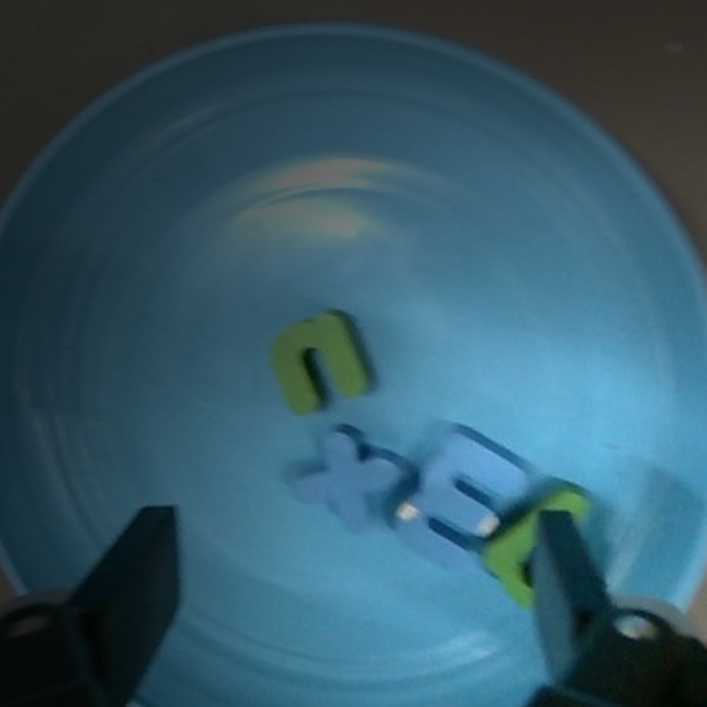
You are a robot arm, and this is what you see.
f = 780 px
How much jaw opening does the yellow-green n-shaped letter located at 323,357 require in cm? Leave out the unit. 2.5
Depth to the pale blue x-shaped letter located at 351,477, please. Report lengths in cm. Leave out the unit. 21.3
